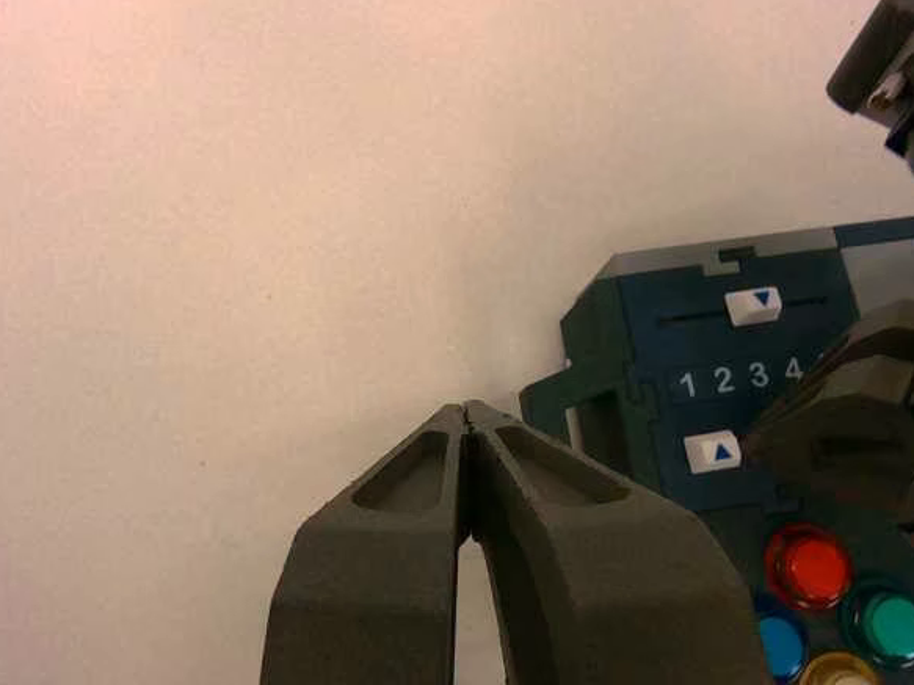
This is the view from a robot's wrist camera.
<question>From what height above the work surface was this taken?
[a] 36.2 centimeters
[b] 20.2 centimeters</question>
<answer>[a] 36.2 centimeters</answer>
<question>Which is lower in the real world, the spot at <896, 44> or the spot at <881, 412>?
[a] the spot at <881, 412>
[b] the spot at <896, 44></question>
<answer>[a] the spot at <881, 412></answer>
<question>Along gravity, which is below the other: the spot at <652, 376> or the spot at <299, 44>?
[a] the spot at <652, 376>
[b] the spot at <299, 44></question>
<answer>[b] the spot at <299, 44></answer>
